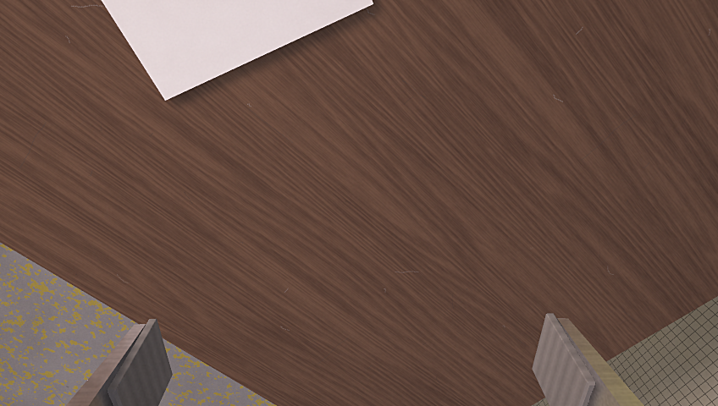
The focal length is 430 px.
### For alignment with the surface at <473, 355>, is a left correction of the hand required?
no

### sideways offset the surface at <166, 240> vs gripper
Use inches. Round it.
Roughly 4 inches left.

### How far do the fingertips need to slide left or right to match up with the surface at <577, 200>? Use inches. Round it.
Should be 4 inches right.

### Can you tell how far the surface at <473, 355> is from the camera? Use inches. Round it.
Approximately 10 inches.

